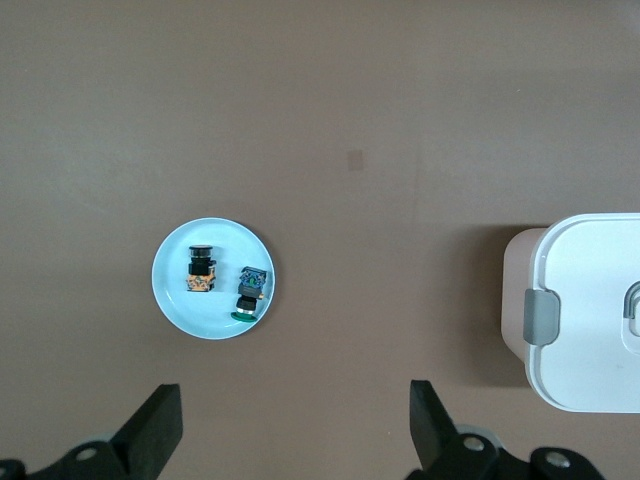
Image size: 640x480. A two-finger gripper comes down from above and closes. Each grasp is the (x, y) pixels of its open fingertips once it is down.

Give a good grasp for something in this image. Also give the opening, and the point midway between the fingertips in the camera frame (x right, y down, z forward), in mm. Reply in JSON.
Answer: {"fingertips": [[186, 267], [223, 268]], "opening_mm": 56, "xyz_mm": [-179, 36, 586]}

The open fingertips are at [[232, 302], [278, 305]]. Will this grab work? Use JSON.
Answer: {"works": true}

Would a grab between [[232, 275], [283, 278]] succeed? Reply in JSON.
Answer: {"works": true}

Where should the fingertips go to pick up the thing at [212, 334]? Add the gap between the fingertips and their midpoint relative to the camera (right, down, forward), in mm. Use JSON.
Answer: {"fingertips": [[230, 304], [249, 335]], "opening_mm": 55, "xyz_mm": [-127, 115, 592]}

